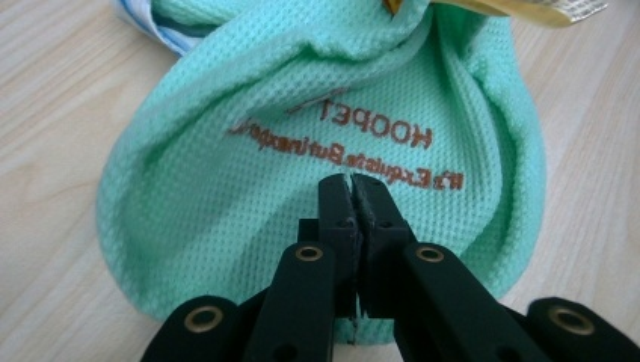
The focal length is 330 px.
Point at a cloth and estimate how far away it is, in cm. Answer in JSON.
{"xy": [249, 174], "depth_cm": 9.3}
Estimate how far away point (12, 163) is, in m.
0.11
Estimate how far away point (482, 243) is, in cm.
9.8
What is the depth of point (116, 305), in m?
0.10
